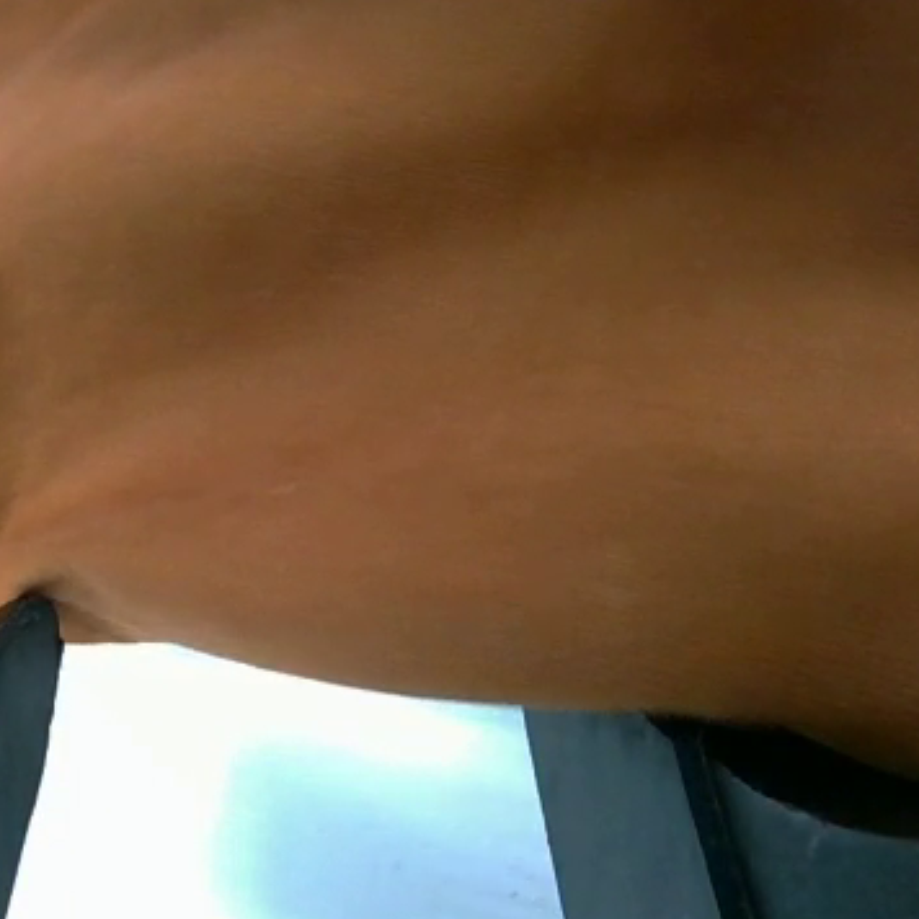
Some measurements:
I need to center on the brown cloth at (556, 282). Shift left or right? right
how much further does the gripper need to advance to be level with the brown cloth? about 2.2 centimeters
